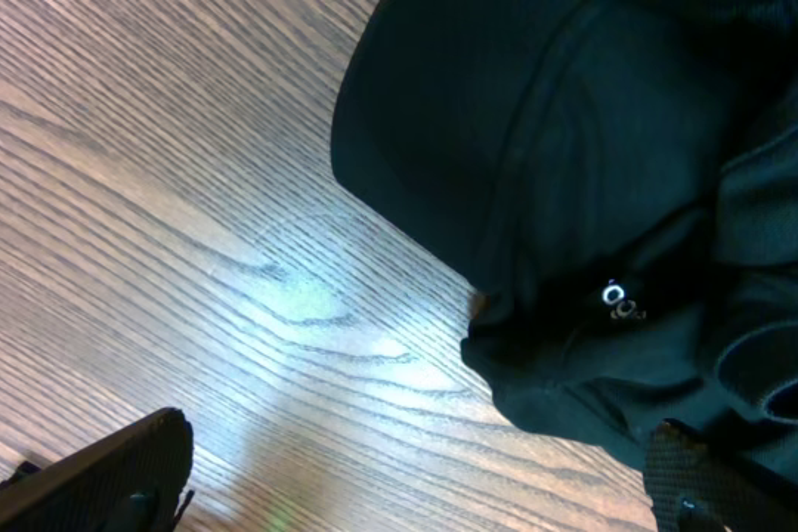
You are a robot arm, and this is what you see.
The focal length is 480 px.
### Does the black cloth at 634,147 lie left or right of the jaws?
right

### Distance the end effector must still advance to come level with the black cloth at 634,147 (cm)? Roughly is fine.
~9 cm

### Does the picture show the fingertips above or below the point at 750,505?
above

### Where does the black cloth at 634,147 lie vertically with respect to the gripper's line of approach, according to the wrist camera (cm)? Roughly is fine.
4 cm up

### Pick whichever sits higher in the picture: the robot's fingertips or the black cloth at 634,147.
the black cloth at 634,147

